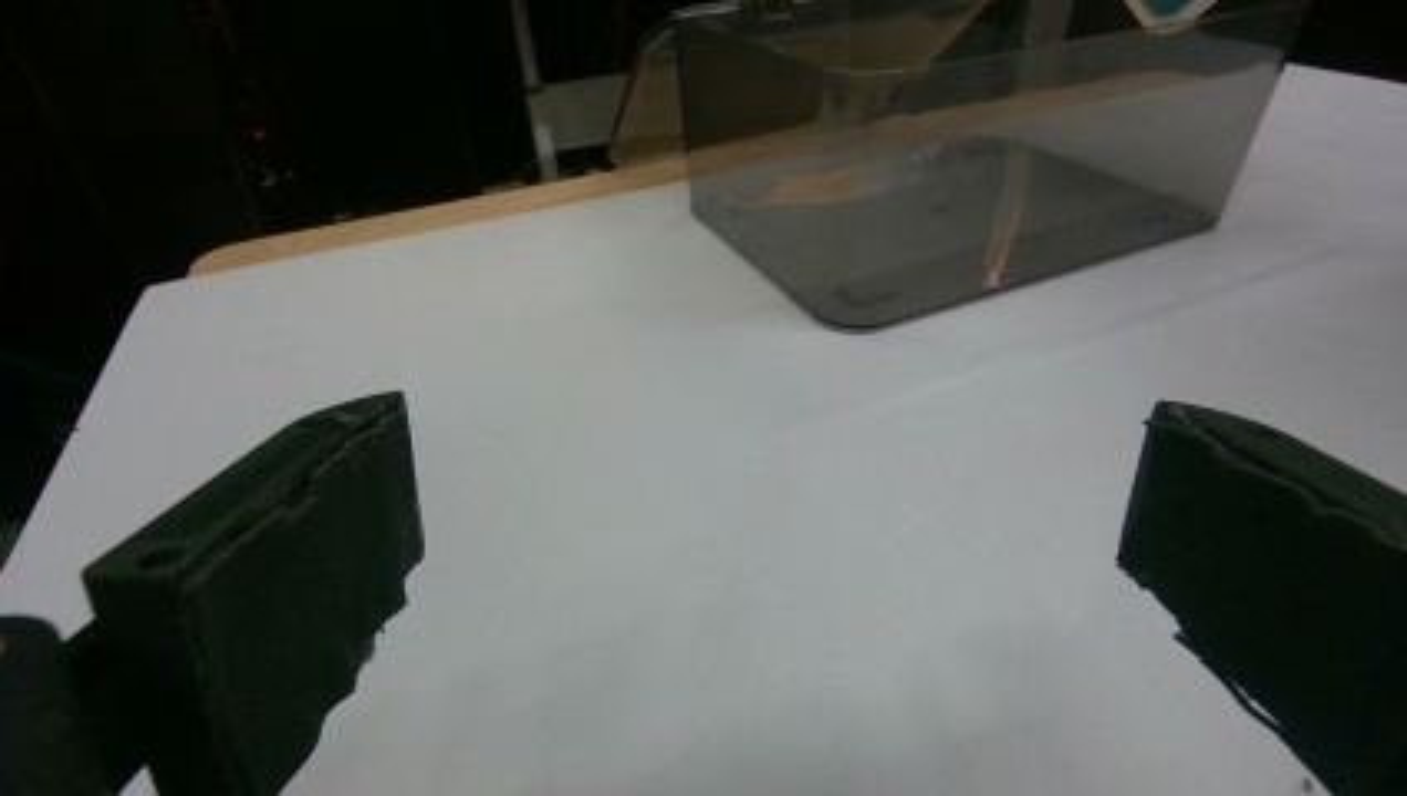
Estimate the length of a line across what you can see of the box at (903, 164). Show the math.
Physical size ≈ 25.3 cm
Edges: (688, 164), (1239, 164)
Apparent size = 1239 − 688 = 551 px
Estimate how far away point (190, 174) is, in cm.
113.0
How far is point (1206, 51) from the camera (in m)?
0.278
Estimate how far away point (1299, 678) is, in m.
0.068
